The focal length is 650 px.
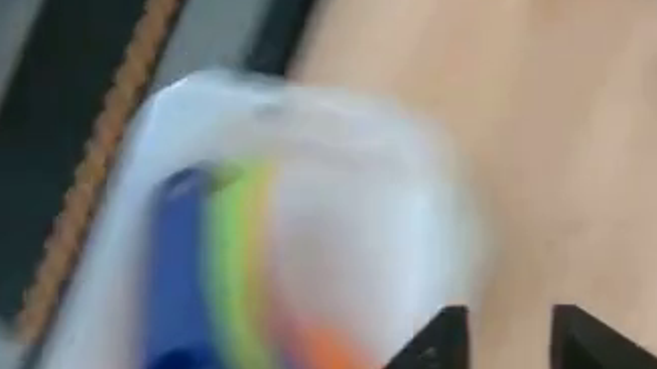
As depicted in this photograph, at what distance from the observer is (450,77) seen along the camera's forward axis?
0.982 feet

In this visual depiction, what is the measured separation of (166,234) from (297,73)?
0.12 m

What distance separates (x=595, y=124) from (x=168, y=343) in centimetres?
18.7

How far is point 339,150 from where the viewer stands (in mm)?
290

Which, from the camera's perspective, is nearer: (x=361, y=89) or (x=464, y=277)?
(x=464, y=277)

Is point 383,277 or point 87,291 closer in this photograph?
point 87,291

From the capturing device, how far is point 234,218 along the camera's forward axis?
0.819ft

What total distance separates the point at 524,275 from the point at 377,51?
0.13 metres

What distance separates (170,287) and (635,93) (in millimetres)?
197

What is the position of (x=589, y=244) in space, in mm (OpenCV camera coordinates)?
(103, 24, 246)

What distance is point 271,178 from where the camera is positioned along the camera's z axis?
25.6 centimetres

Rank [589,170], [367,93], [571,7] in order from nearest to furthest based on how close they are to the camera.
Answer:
1. [589,170]
2. [571,7]
3. [367,93]

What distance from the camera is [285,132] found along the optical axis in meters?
0.27

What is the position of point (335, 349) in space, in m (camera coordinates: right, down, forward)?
(0.003, 0.059, 0.234)

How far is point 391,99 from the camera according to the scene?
31.3 cm

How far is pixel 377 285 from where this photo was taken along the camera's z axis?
0.927 ft

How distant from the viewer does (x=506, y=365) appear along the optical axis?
0.825ft

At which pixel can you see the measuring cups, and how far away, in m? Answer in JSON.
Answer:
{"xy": [228, 297], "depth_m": 0.240}
